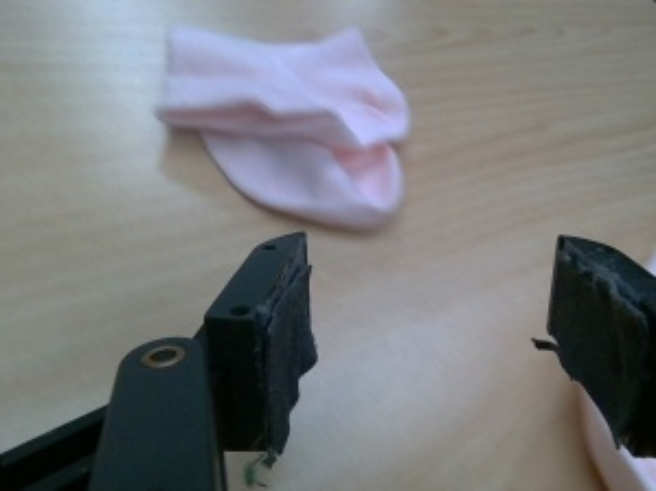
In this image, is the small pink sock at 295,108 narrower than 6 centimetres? no
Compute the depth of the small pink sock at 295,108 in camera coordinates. roughly 15.9 centimetres
